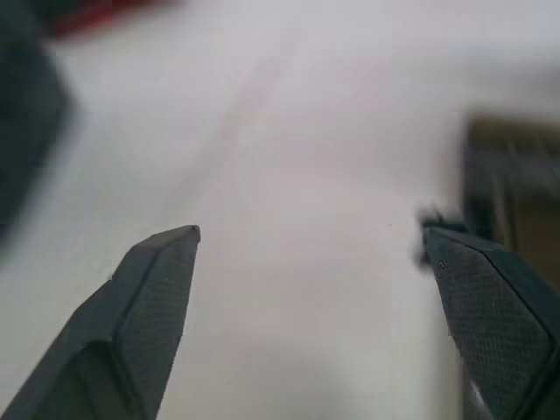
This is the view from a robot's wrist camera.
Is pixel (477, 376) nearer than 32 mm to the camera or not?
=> Nope.
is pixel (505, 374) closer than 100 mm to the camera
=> Yep.
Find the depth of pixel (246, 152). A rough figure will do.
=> 242 mm.
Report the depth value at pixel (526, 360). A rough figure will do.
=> 61 mm.
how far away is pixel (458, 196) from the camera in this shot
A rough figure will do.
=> 195 mm.
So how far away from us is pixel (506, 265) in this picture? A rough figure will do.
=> 71 mm.
